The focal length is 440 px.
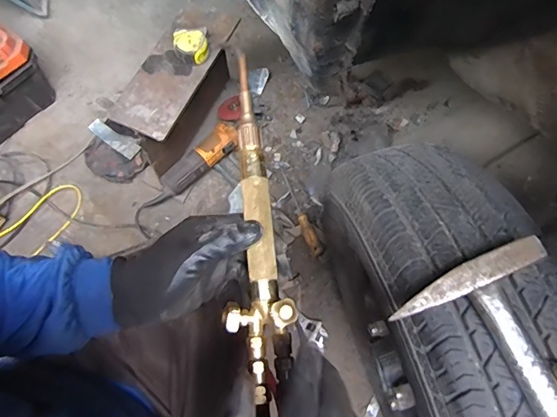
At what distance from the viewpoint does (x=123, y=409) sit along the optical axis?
1.448 ft

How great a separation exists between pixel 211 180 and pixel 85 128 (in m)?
0.366

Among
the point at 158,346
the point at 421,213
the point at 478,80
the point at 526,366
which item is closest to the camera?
the point at 526,366

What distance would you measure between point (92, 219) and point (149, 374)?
1.993 feet

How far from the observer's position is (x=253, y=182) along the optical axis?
433 mm

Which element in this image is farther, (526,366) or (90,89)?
(90,89)

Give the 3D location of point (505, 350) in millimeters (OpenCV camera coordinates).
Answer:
(159, 99, 302)

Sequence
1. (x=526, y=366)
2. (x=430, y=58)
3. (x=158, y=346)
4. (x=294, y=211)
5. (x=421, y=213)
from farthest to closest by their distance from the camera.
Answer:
(x=430, y=58) → (x=294, y=211) → (x=158, y=346) → (x=421, y=213) → (x=526, y=366)

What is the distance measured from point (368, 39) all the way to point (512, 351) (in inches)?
14.99

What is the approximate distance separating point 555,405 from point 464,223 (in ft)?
0.481

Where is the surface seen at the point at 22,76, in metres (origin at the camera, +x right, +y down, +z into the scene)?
(-0.603, -0.313, 1.039)

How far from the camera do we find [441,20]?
519 millimetres

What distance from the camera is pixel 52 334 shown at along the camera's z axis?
381 mm

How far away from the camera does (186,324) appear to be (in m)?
0.567

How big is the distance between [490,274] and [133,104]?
0.729m

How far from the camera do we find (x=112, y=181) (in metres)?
1.069

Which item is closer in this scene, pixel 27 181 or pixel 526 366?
pixel 526 366

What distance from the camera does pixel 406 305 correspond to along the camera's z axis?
1.053 ft

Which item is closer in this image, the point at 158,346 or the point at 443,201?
the point at 443,201

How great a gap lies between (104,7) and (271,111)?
0.658 m

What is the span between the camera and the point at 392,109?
3.734ft

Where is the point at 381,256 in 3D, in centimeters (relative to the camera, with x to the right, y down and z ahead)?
(9.3, 4.3, 38.8)

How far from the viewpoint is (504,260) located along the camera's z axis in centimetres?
31.2
